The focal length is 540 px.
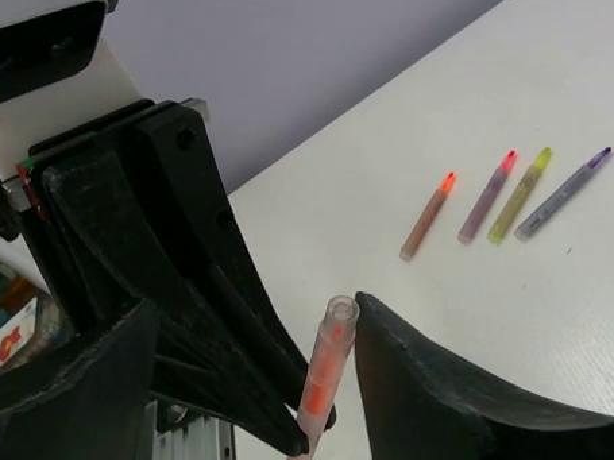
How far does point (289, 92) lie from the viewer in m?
0.748

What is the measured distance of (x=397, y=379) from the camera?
9.7 cm

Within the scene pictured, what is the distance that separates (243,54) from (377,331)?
25.63 inches

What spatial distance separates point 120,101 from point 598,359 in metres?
0.338

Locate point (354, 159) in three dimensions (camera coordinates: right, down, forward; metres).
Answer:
(0.057, -0.086, 0.664)

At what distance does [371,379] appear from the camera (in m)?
0.119

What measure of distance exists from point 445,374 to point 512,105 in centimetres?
52.4

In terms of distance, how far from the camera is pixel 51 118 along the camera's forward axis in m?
0.172

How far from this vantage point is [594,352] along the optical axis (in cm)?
36.4

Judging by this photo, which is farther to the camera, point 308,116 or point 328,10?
point 308,116

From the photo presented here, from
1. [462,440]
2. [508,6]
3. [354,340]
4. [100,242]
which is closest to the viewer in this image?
[462,440]

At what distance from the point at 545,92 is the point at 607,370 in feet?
0.971

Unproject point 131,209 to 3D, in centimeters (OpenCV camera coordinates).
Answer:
(-5.7, -0.7, 17.1)

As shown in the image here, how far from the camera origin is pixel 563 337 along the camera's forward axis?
0.383 metres

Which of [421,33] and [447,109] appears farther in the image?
[421,33]

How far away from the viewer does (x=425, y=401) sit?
0.080 meters

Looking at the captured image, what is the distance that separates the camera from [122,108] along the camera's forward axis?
19.0 cm

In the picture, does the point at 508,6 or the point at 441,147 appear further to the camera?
the point at 508,6

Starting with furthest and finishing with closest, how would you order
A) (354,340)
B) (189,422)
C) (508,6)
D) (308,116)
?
(308,116), (508,6), (189,422), (354,340)

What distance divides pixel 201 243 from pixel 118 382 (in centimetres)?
8.1

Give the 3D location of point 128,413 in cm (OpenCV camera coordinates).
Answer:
(-3.9, 4.0, 11.4)

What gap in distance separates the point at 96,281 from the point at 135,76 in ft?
1.928

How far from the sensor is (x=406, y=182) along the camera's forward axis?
1.903ft
